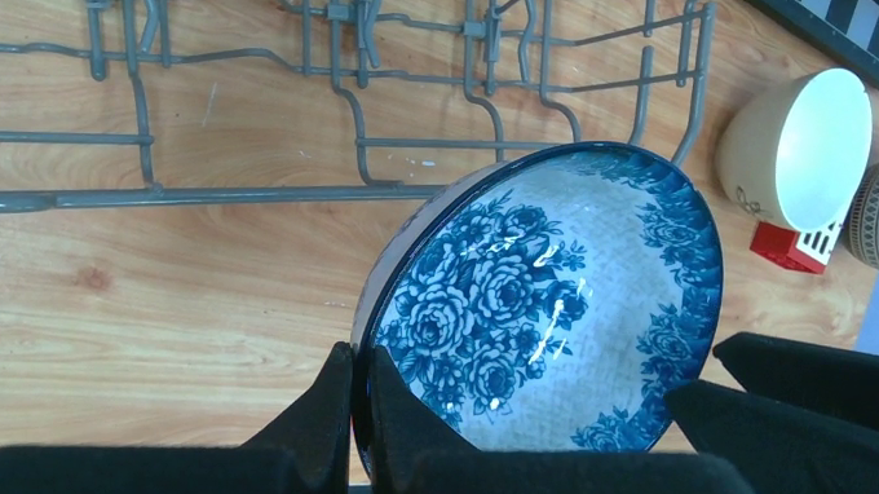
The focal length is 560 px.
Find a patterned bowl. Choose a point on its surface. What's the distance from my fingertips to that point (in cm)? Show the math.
Where the fingertips would meet: at (360, 357), depth ≈ 14.9 cm
Patterned bowl: at (871, 229), depth ≈ 48.6 cm
Forward = object depth - fingertip depth = 48.6 - 14.9 = 33.7 cm
Right of the fingertips ≈ 44.9 cm
Down from the fingertips ≈ -7.0 cm
Distance = √(forward² + right² + down²) = √(33.7² + 44.9² + (-7.0)²) = 56.6 cm
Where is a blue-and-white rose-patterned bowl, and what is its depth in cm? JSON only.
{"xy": [540, 298], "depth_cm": 19.5}
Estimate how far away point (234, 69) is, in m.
0.282
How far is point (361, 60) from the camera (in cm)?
30.2
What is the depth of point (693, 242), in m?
0.161
